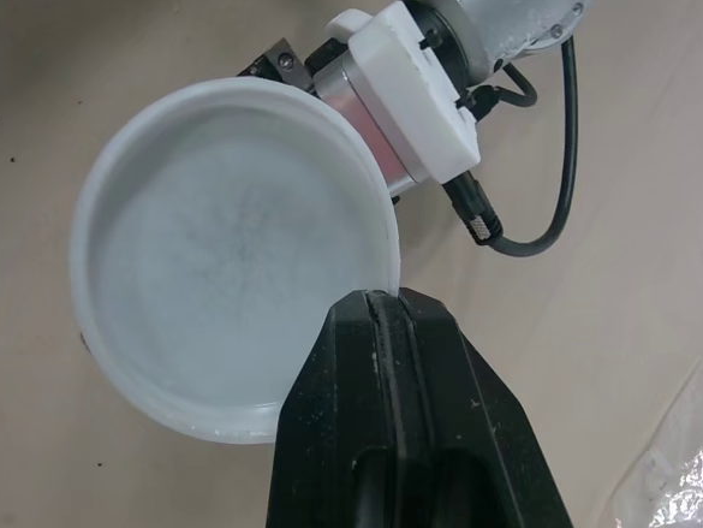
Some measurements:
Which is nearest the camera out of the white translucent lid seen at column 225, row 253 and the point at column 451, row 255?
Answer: white translucent lid seen at column 225, row 253
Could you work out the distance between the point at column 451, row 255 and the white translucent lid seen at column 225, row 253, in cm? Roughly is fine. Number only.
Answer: 20
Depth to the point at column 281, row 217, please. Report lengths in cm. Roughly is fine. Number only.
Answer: 11
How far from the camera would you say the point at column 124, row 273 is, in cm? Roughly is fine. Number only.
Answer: 10
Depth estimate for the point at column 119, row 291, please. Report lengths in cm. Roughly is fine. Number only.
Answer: 10
